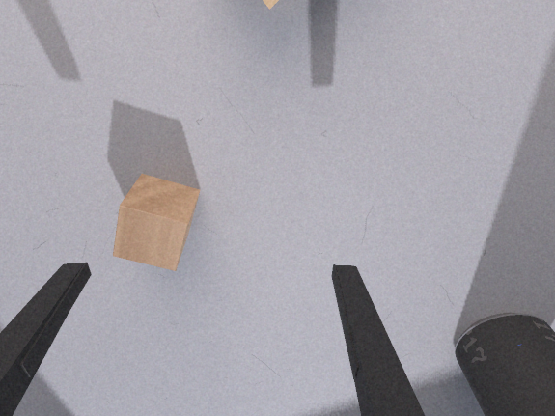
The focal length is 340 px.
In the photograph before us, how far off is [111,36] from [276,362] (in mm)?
200

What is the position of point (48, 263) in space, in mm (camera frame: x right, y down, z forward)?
(-119, 29, 177)

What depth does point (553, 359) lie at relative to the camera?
17.3 centimetres

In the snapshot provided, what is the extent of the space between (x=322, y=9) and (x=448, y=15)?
44mm

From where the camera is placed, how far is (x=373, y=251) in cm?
17.5

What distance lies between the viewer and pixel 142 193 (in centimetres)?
13.8

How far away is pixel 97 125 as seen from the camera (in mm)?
137

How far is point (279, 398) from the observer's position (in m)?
0.247

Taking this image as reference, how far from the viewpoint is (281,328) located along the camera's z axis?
0.679ft

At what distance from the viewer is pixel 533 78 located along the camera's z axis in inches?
5.12

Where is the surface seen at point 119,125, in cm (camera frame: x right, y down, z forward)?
(-6.5, -3.4, 13.7)

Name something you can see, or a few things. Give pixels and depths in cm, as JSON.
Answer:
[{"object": "cube", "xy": [154, 222], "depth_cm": 13.2}]

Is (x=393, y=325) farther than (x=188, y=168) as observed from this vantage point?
Yes

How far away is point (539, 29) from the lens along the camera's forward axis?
0.396 ft

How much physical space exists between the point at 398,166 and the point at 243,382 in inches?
6.95

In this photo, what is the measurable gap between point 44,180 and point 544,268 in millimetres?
247
